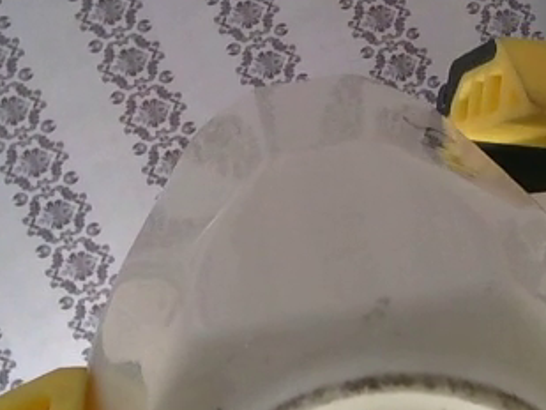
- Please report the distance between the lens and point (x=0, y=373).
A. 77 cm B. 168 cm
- A. 77 cm
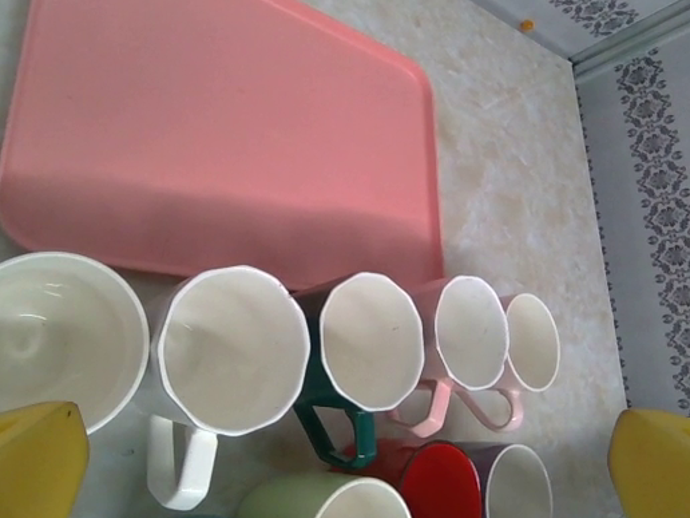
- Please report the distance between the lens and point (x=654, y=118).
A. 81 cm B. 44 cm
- A. 81 cm
